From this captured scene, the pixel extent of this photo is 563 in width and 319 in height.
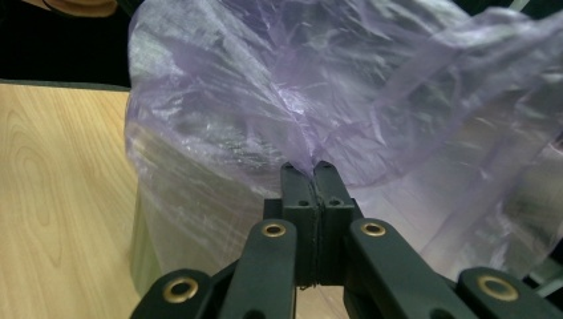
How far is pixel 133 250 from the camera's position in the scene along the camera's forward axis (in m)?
0.28

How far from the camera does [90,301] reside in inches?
9.76

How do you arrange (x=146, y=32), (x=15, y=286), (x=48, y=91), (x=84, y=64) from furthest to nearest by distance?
1. (x=84, y=64)
2. (x=48, y=91)
3. (x=15, y=286)
4. (x=146, y=32)

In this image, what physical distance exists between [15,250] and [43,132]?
18.1cm

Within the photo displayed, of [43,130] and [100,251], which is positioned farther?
[43,130]

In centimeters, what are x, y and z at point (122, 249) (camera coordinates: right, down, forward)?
(-16.3, 9.2, 29.6)

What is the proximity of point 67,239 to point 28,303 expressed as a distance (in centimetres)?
6.2

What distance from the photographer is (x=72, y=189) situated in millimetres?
326

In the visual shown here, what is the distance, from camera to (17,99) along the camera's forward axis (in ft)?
1.31

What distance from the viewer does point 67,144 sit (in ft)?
1.23

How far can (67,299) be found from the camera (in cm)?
24.2

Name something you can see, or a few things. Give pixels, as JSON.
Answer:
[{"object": "purple plastic bag", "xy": [345, 93]}]

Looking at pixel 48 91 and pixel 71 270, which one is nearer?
pixel 71 270

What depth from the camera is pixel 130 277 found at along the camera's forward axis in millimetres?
278

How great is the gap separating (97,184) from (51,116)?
14.5 centimetres

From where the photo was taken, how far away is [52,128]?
385mm

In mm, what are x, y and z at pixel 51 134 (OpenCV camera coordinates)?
(-300, -32, 374)

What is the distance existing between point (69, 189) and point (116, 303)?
14.9 cm
